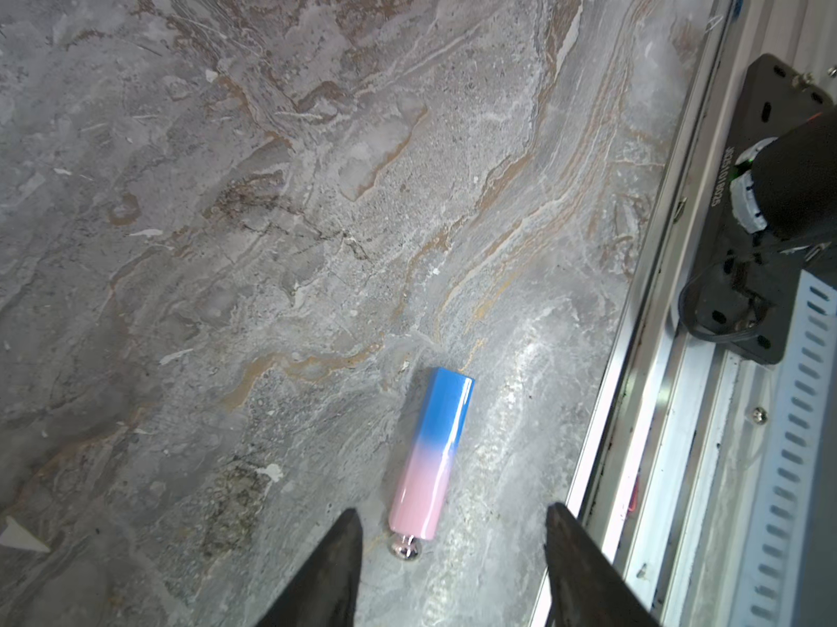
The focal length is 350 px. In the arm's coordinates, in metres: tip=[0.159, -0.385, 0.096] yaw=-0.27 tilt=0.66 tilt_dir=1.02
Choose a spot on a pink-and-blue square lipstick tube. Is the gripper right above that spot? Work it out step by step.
Pink-and-blue square lipstick tube: pixel (419, 497)
Spot straight below the gripper: (425, 467)
Offset right in the image ≈ -0.002 m
Offset up in the image ≈ -0.012 m
Image right, in the arm's axes = (cos(yaw), sin(yaw)) = (cos(-0.27), sin(-0.27)) = (0.964, -0.267)
Image up, in the arm's axes = (-sin(yaw), cos(yaw)) = (0.267, 0.964)
Move = offset right × image right + offset up × image up = -0.002 × (0.964, -0.267) + (-0.012) × (0.267, 0.964) = (-0.005, -0.011) m
Target = tip + move = (0.159, -0.385) + (-0.005, -0.011) = (0.154, -0.396) m
Distance to move = √((-0.005)² + (-0.011)²) = 0.012 m
Lined up (within 0.02 m)? 0.012 < 0.02, so yes
